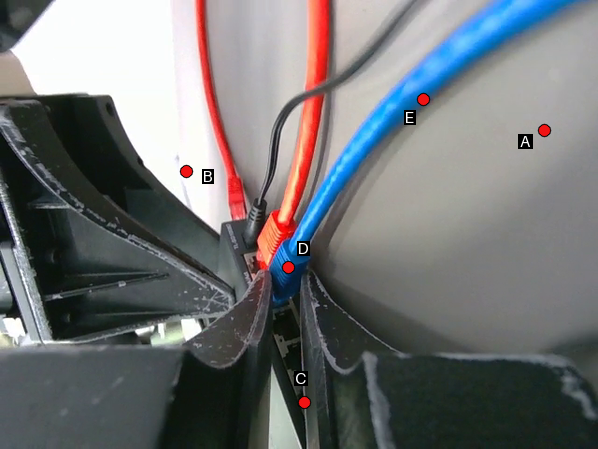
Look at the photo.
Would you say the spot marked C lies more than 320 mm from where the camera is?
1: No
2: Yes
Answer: 1: No
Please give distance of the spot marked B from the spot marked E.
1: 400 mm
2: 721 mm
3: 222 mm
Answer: 1: 400 mm
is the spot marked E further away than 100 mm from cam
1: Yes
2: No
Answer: 2: No
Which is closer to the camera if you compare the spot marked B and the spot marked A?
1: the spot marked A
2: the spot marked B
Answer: 1: the spot marked A
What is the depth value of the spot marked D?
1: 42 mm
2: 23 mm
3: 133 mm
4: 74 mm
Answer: 3: 133 mm
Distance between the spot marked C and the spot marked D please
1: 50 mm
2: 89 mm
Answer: 1: 50 mm
